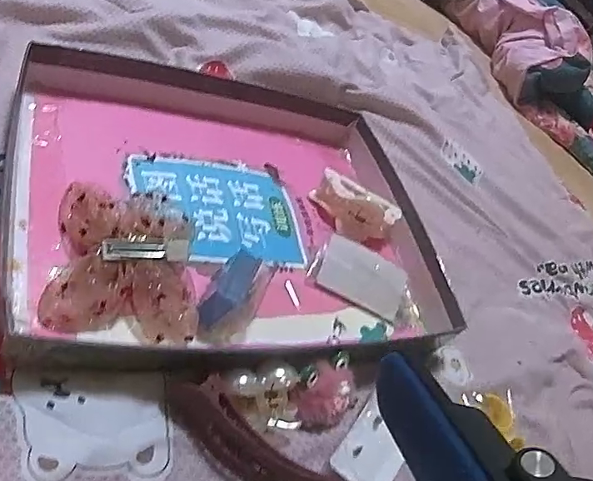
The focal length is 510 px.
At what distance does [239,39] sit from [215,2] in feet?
0.311

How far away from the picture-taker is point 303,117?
17.95 inches

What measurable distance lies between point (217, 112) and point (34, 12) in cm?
18.3

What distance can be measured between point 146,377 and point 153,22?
1.083 feet

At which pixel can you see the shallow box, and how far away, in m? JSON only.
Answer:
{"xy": [407, 218], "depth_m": 0.426}

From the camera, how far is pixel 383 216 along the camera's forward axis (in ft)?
1.315

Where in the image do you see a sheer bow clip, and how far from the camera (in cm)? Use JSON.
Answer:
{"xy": [115, 276], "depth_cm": 25.3}

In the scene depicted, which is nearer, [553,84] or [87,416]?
[87,416]

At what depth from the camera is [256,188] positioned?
0.383m

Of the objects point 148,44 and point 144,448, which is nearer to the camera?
point 144,448

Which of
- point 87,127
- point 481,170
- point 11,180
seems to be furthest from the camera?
point 481,170

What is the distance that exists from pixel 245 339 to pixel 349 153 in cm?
24.8

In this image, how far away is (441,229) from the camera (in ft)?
1.597

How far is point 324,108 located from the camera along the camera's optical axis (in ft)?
1.499

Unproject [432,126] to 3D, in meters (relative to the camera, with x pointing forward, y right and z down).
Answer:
(0.569, 0.161, -0.127)

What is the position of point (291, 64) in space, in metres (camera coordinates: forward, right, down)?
(0.502, 0.000, -0.177)

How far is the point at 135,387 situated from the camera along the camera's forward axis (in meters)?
0.239

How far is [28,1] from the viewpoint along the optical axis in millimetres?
359

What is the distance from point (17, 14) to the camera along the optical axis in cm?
35.3
